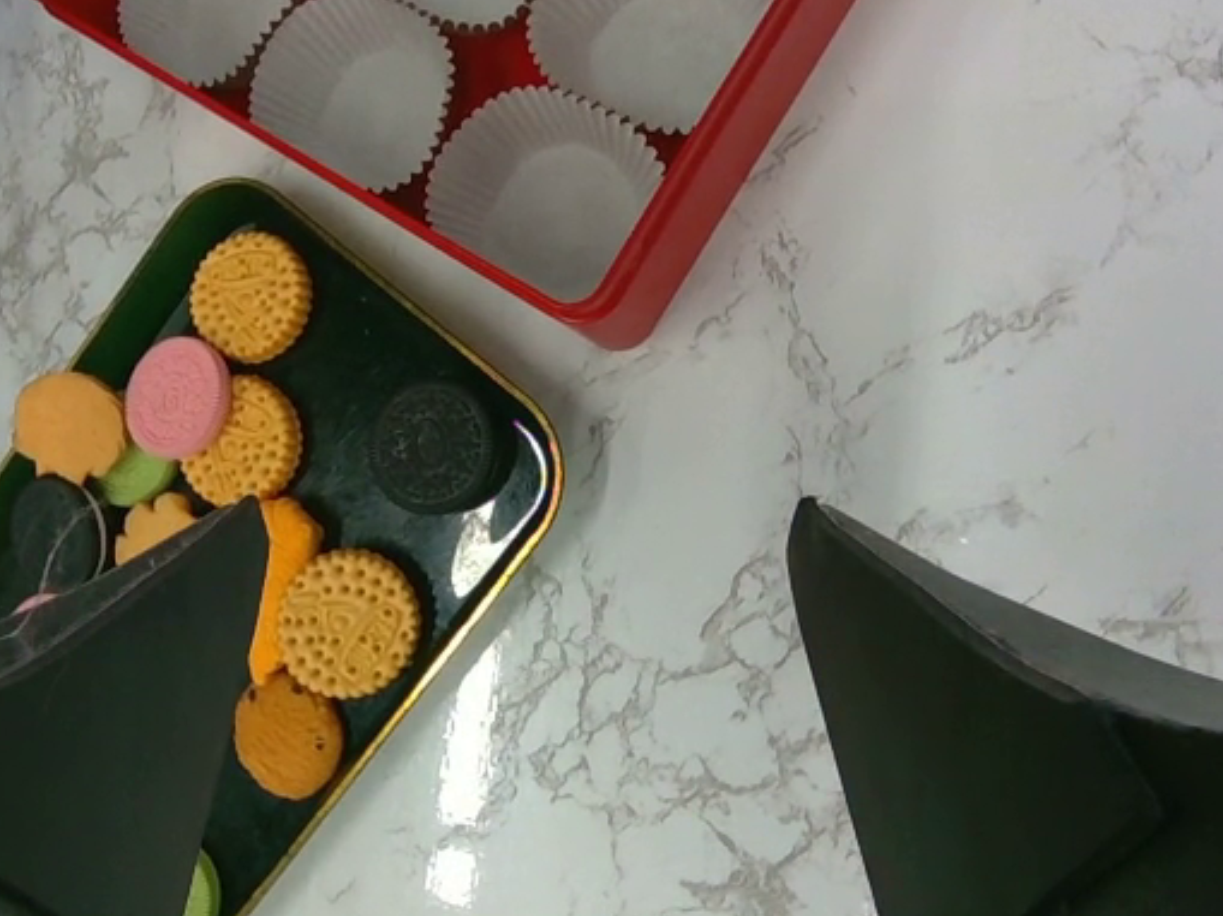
The pink cookie located at (179, 393) is placed, relative to the dark tray located at (371, 345), to the left in this shot.
Moving the dark tray located at (371, 345) over to the green cookie located at (140, 477) requires a horizontal shift in the frame to the left.
In the photo, the dark tray located at (371, 345) appears, relative to the orange cookie located at (70, 429), more to the right.
